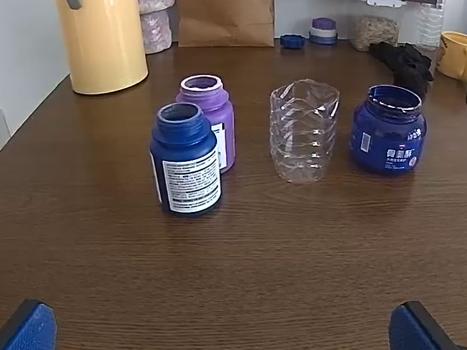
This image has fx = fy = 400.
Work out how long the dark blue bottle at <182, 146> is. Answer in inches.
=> 4.2 in
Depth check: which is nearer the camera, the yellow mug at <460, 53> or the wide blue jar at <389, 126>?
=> The wide blue jar
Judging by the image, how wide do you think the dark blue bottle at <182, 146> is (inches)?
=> 2.3 in
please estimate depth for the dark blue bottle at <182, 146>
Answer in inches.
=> 13.3 in
